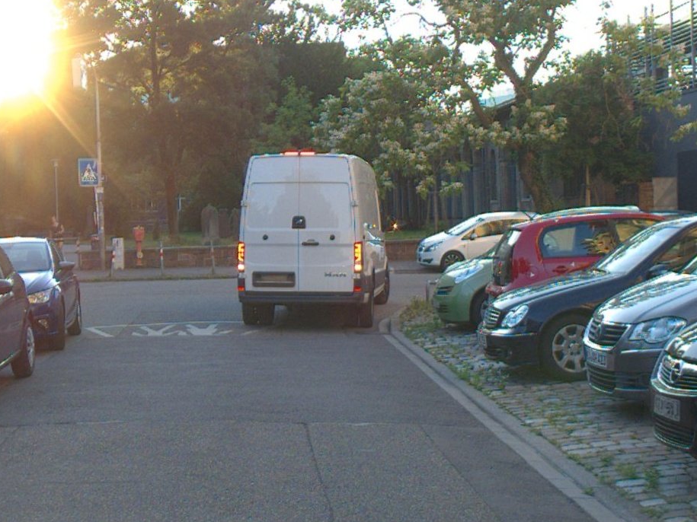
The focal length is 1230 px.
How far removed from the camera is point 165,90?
65.4 m

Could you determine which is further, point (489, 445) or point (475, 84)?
point (475, 84)

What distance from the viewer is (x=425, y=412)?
10.6 meters

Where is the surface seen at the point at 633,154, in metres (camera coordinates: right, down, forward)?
(10.90, -3.91, 47.60)

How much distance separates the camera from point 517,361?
12.1 metres

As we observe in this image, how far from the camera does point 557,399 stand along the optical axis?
36.7ft

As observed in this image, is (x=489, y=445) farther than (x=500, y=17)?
No

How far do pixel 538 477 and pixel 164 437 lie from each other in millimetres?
2804

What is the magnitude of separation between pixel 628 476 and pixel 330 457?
2.00 metres

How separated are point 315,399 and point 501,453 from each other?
9.20 ft

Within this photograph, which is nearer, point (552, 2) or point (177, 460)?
point (177, 460)

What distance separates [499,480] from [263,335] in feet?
33.1

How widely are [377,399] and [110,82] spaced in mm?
46633

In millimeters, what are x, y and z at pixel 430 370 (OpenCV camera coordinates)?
(922, 1186, 14063)

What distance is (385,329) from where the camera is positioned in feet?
63.6

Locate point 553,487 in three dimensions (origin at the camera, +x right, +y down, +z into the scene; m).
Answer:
(1.28, 1.35, 7.83)

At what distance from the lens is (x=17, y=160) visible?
77.6 metres

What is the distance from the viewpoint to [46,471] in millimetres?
7899

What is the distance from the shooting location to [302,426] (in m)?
9.83

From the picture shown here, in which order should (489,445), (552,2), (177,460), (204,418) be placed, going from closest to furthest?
(177,460), (489,445), (204,418), (552,2)

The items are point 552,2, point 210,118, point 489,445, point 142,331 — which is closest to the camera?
point 489,445

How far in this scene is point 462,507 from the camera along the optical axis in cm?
715

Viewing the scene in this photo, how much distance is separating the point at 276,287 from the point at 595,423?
900 cm
